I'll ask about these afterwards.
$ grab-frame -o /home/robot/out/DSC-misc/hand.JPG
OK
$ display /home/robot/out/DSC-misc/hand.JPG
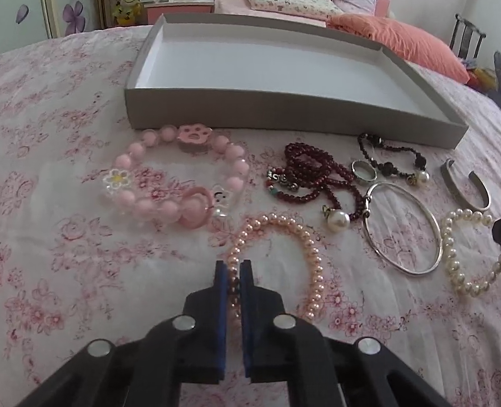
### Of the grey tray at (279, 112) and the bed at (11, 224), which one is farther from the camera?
The grey tray.

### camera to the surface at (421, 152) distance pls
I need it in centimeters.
22.5 centimeters.

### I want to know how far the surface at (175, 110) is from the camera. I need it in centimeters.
17.3 centimeters.

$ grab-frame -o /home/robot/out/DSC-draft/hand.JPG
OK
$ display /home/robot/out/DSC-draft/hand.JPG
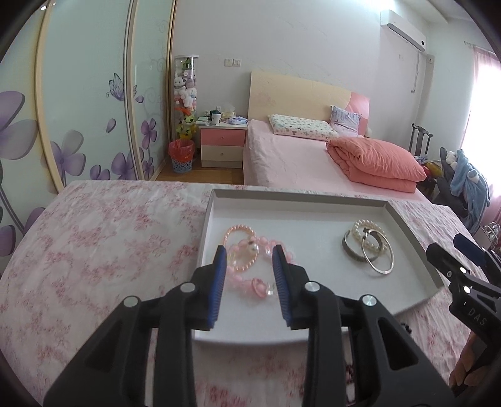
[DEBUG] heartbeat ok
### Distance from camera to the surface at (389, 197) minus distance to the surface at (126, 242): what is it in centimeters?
78.9 centimeters.

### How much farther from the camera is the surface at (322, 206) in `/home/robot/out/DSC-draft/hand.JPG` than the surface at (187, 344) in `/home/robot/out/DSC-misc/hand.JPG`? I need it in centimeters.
23.3 centimeters.

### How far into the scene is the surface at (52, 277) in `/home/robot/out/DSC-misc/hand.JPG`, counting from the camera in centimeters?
11.1 centimeters.

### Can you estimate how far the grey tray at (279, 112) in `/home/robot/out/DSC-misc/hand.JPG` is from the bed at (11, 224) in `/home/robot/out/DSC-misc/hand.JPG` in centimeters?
19.5 centimeters.

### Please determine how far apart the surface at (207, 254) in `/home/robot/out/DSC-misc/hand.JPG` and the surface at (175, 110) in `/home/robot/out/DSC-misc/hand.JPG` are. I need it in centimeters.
10.1 centimeters.

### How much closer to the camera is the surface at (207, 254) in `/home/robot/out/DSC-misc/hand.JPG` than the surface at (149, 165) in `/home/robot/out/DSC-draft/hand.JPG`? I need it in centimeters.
142.1 centimeters.

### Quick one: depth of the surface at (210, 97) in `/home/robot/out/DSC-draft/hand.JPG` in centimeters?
181.5 centimeters.

